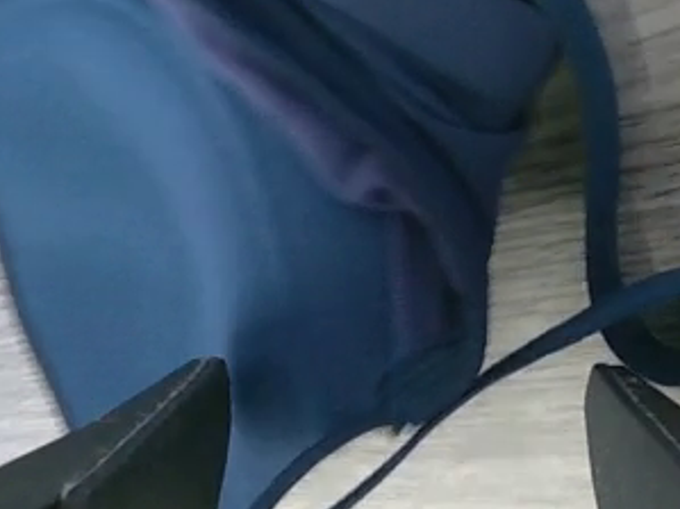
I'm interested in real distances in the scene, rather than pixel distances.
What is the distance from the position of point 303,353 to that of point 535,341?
1.59 inches

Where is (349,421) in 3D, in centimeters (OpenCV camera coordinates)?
(0.2, 2.7, 14.3)

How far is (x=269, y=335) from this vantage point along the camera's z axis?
147mm

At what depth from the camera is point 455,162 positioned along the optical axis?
5.47 inches

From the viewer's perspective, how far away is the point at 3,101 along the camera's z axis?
0.655ft

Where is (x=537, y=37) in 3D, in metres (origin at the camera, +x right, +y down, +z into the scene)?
(0.030, -0.033, 0.134)

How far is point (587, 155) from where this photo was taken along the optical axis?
0.455 feet

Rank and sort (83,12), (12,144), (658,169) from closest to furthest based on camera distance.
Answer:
1. (658,169)
2. (83,12)
3. (12,144)

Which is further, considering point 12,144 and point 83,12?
point 12,144

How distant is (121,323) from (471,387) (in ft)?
0.261

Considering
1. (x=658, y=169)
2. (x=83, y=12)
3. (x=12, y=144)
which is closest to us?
(x=658, y=169)

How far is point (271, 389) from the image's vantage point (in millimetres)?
148

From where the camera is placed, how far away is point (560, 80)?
0.139 meters

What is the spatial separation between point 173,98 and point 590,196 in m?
0.072

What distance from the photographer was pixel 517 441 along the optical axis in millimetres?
170

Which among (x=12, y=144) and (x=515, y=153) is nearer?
(x=515, y=153)

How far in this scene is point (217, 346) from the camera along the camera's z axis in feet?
0.522

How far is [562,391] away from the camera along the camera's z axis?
0.523 ft

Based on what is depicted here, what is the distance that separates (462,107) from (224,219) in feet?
0.143

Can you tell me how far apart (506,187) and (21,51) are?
0.105 meters

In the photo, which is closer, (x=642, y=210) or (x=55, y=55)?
(x=642, y=210)

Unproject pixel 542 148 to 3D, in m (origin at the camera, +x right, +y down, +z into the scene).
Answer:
(0.034, -0.017, 0.145)
